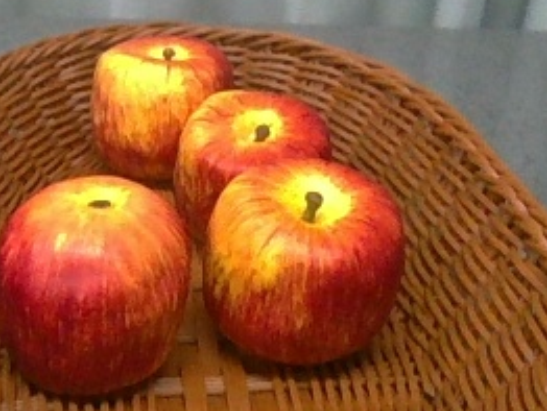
> Of the two, the spot at (170, 126) and the spot at (134, 15), which is closest to the camera? Answer in a sentence.
In the comparison between the spot at (170, 126) and the spot at (134, 15), the closer to the camera is the spot at (170, 126).
> Find the depth of the spot at (168, 245). [centimetres] Answer in a sentence.
Looking through the camera, the spot at (168, 245) is about 27 centimetres away.
> What's the length of the vector from the spot at (489, 40) to the spot at (134, 15), in centimetres? Answer in a sentence.
The vector from the spot at (489, 40) to the spot at (134, 15) has a length of 28 centimetres.
> What's the distance to the spot at (324, 291) from the camera position, in centimetres? Answer in a sentence.
The distance from the camera to the spot at (324, 291) comes out to 28 centimetres.
> Who's farther from the camera here, the spot at (489, 40) or the spot at (362, 71)? Answer in a sentence.
Of the pair the spot at (489, 40) and the spot at (362, 71), the one farther out is the spot at (489, 40).
> How far does the camera sit from the spot at (364, 245), in centimetres? Answer in a sentence.
From the viewpoint of this photo, the spot at (364, 245) is 28 centimetres away.
> The spot at (168, 245) to the spot at (324, 291), how far, in centimetres? Answer in a sentence.
Measured point to point, the spot at (168, 245) and the spot at (324, 291) are 5 centimetres apart.
